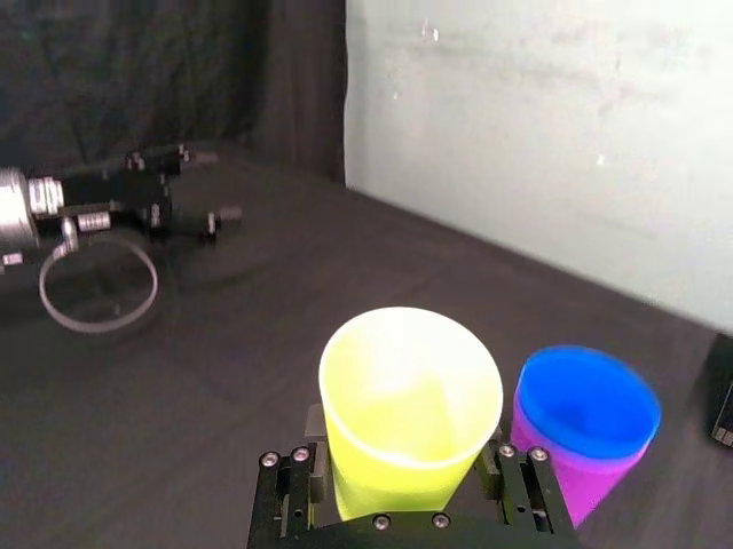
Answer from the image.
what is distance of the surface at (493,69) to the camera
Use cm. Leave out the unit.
71

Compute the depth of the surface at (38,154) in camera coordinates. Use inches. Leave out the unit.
27

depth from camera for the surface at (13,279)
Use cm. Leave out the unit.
45

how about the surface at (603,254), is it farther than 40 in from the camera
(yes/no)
No.

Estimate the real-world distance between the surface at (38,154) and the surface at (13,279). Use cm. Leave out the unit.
35

